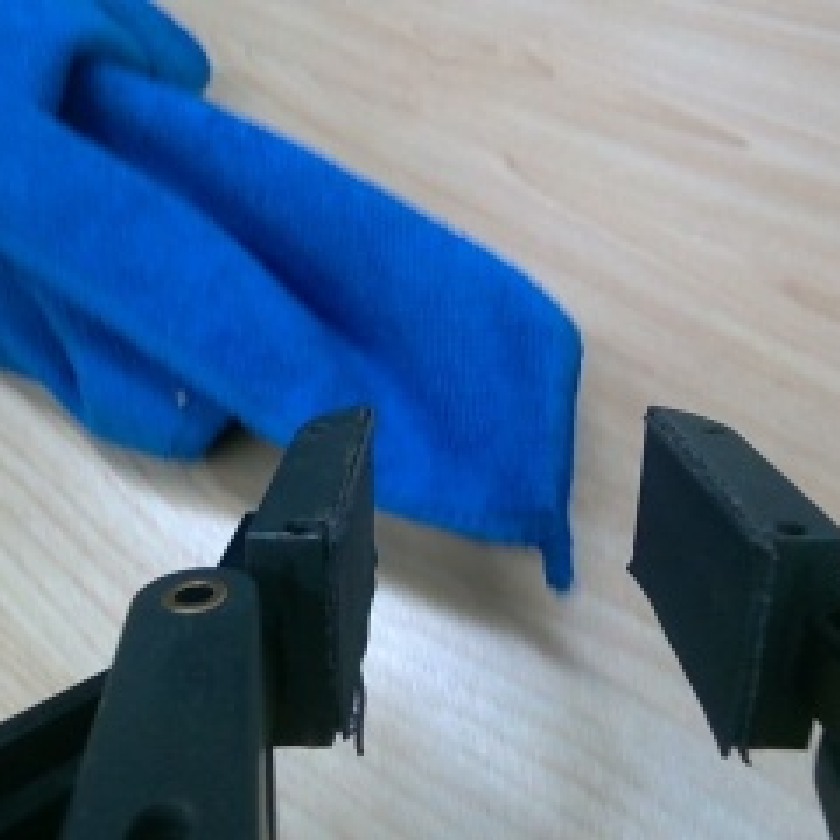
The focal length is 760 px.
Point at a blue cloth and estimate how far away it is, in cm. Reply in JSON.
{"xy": [33, 215], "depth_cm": 16.0}
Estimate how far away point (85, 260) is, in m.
0.16
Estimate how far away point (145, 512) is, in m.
0.17
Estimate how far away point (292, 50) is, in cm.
28.1
